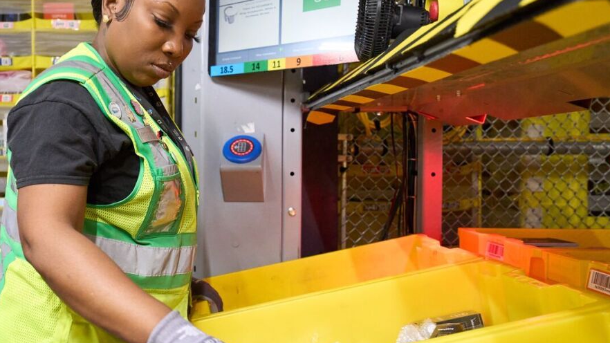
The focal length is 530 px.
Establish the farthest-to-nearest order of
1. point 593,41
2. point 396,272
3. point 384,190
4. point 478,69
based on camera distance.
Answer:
1. point 384,190
2. point 396,272
3. point 478,69
4. point 593,41

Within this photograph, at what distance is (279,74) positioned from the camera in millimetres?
2279

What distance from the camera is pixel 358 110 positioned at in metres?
1.81

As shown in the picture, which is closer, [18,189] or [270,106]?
[18,189]

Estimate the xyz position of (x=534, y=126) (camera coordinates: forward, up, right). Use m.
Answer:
(3.80, 0.30, 1.59)

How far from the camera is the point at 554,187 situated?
371cm

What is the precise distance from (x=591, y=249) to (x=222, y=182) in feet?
4.41

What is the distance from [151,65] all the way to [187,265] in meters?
0.45

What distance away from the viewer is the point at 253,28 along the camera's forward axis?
213 centimetres

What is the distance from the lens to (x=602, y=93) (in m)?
1.22

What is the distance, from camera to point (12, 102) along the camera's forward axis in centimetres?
247

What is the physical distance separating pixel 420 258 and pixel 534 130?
94.4 inches

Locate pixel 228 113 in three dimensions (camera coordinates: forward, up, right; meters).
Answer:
(2.28, 0.25, -0.33)

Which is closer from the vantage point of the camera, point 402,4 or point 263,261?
point 402,4

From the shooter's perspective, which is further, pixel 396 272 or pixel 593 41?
pixel 396 272

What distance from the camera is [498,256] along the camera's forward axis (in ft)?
5.06

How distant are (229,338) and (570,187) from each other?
3163mm

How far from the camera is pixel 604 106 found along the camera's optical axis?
11.5ft

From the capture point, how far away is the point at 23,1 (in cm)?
255

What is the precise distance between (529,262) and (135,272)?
38.4 inches

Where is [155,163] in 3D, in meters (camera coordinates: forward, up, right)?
(1.03, 0.02, -0.29)

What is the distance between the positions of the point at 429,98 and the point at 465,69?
0.55 m

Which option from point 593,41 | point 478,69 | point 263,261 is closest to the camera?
point 593,41
